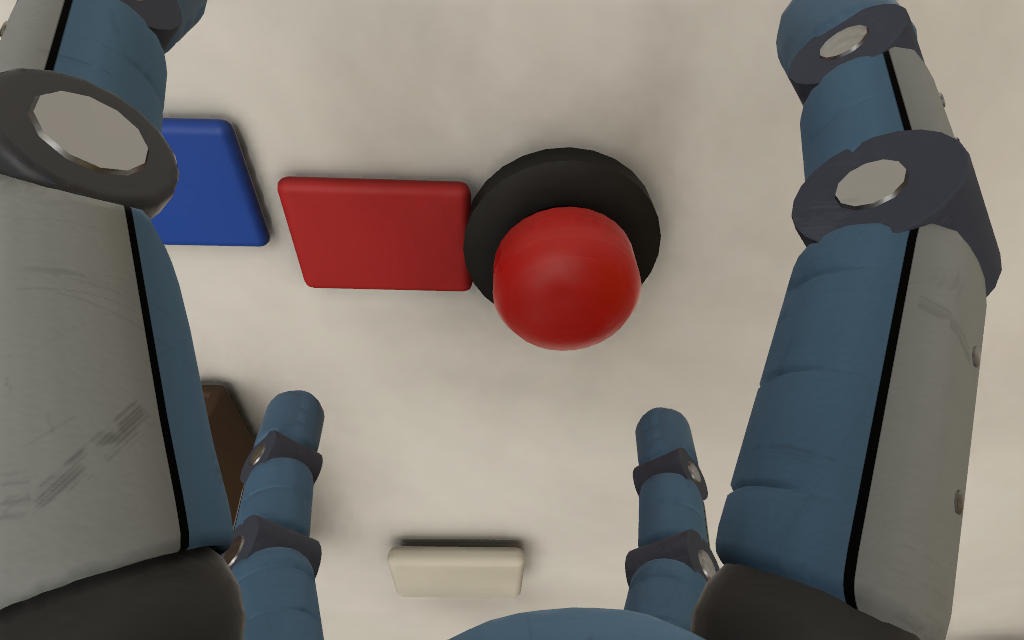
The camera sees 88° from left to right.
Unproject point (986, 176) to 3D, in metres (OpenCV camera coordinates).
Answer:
(0.175, -0.053, 0.195)

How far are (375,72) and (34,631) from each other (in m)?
0.17

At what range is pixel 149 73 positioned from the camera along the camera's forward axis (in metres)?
0.07

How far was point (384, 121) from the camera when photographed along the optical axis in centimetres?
18.0

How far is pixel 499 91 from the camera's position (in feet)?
0.57

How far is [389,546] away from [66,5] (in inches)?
15.85

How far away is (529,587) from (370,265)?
36.5 cm

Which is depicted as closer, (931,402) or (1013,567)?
(931,402)

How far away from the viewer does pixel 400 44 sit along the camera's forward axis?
163 mm

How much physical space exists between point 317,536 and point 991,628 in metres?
0.68

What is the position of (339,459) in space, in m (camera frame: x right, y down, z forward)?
(-0.105, 0.085, 0.322)

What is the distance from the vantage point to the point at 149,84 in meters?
0.07

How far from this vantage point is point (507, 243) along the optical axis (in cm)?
18.2

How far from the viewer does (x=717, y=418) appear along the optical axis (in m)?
0.29

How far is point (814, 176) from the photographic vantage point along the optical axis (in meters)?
0.07

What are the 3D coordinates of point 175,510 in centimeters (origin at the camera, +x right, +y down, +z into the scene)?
(-2.8, 1.6, 4.4)

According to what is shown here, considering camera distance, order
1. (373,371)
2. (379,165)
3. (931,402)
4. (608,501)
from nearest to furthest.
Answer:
(931,402) → (379,165) → (373,371) → (608,501)

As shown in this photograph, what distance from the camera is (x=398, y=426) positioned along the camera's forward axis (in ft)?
0.98

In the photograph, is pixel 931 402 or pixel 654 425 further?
pixel 654 425

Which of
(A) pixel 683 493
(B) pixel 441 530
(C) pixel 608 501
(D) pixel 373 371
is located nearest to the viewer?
(A) pixel 683 493

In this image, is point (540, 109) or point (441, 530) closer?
point (540, 109)

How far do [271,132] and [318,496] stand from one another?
0.25 m

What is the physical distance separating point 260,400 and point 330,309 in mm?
84
